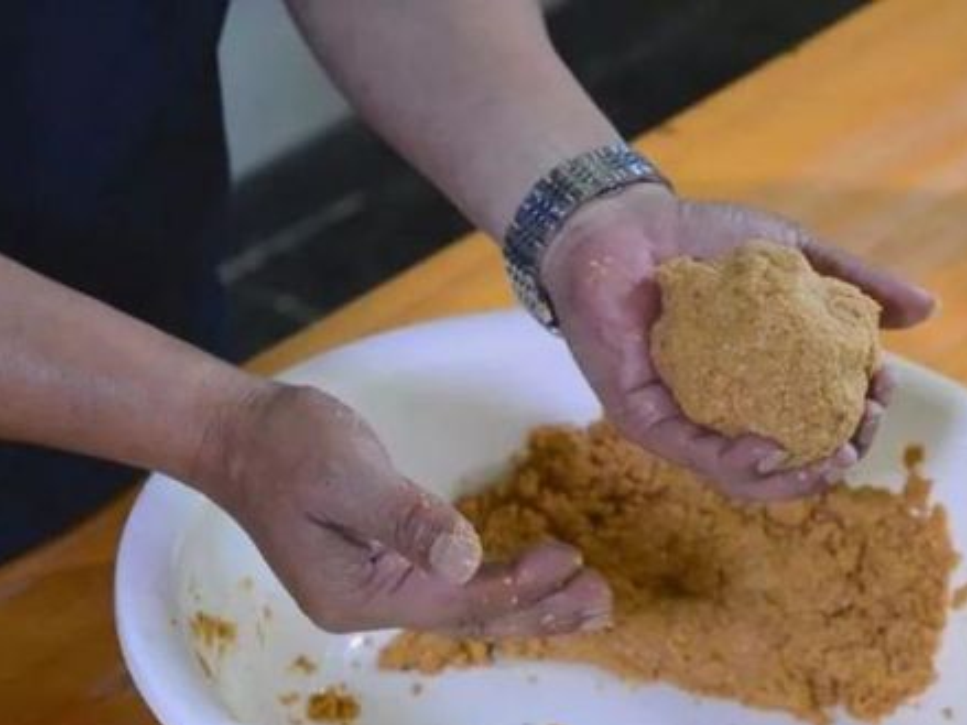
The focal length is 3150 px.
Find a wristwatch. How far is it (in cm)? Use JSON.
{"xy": [558, 210], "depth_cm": 117.3}
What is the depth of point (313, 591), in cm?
104.2
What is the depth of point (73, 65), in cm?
118.9
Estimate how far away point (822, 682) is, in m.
1.16
